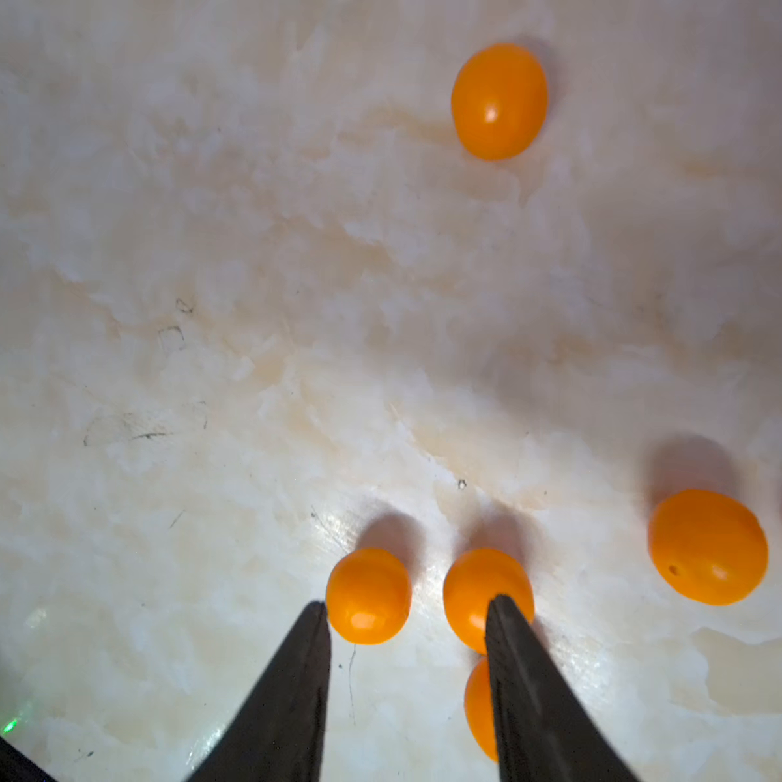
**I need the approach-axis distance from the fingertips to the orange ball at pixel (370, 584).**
0.046 m.

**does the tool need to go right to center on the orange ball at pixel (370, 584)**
Nope.

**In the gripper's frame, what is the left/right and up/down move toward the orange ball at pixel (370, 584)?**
0.012 m left and 0.046 m down.

